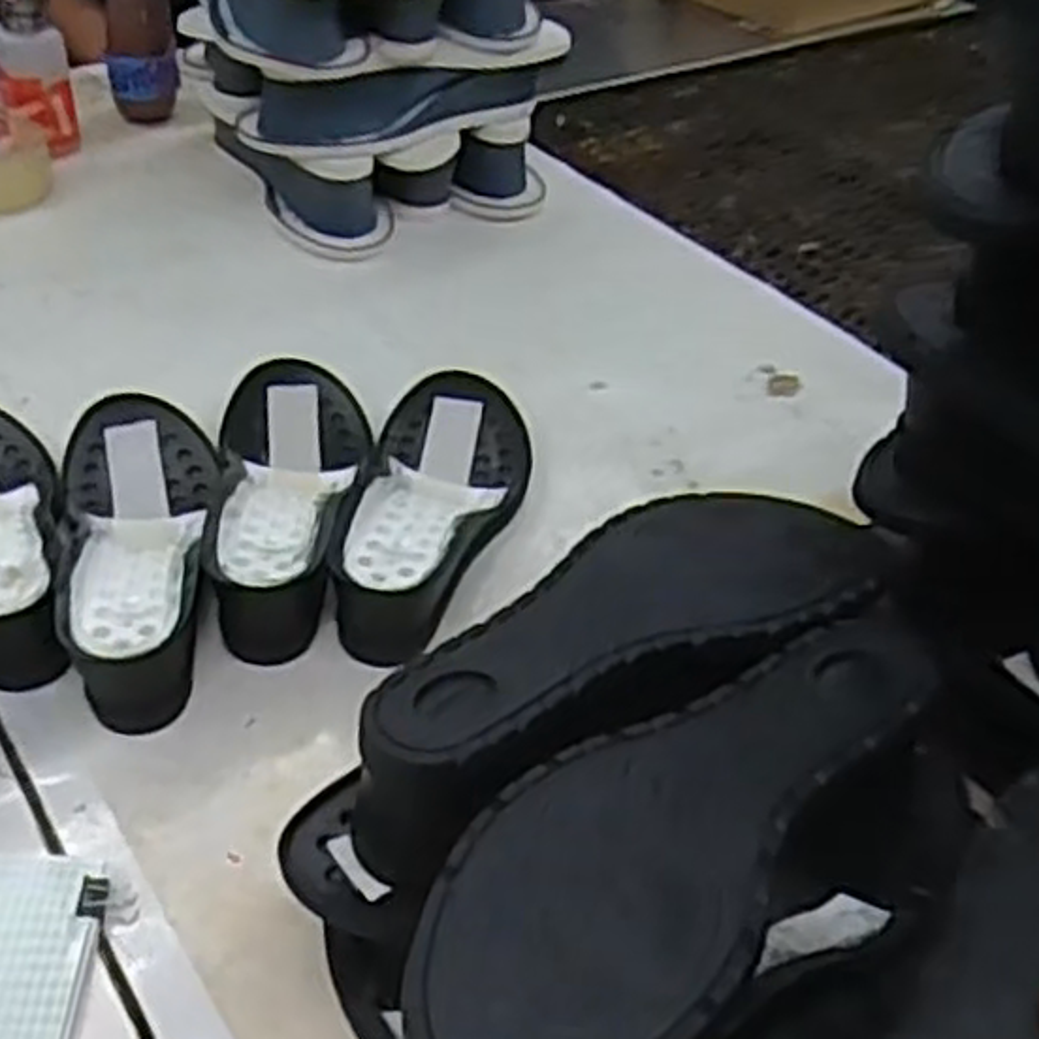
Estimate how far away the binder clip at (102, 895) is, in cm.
53.0
